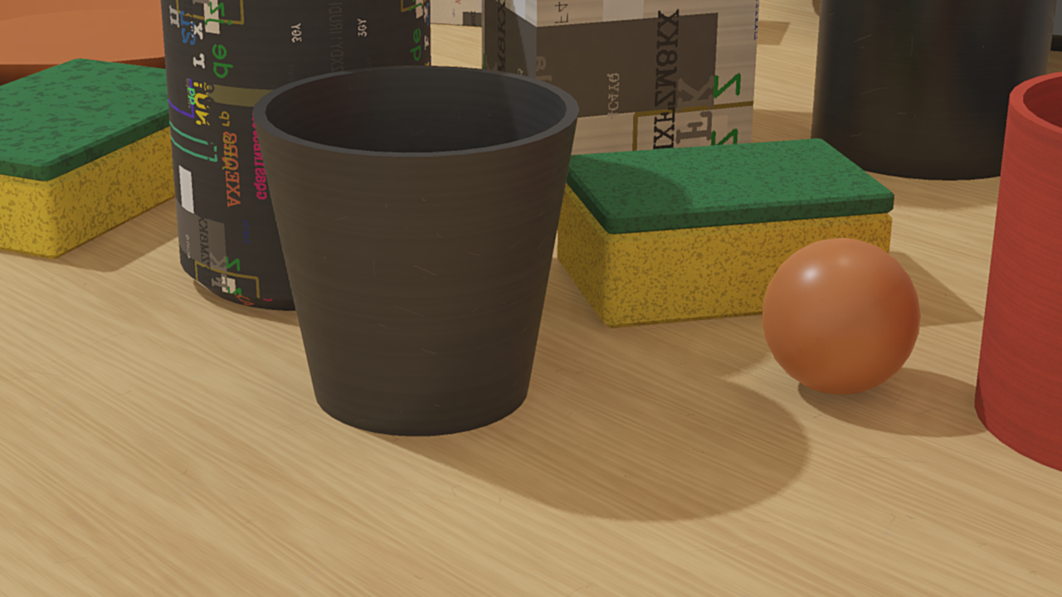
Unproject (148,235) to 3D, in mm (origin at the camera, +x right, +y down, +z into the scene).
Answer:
(-122, -20, 551)

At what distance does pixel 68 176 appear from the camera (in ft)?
1.73

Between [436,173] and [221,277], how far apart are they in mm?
126

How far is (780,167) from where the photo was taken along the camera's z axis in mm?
508

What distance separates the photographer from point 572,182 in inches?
19.81

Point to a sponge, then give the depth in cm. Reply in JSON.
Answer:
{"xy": [81, 153], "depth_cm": 53.1}

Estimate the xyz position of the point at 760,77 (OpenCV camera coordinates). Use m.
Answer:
(0.097, -0.093, 0.732)

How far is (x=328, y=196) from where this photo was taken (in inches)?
15.47

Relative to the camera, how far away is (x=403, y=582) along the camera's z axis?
1.183 feet

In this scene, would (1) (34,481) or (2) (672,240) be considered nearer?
(1) (34,481)

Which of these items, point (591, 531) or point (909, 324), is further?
point (909, 324)

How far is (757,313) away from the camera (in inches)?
19.38

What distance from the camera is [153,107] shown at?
0.57m

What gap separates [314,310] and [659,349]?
0.340 feet

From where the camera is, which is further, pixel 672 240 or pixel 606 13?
pixel 606 13

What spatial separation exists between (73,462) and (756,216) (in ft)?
0.64

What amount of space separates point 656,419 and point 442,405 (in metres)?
0.06

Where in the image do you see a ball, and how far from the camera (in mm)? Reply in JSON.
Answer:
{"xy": [841, 316], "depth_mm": 423}

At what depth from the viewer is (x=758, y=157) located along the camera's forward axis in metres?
0.52
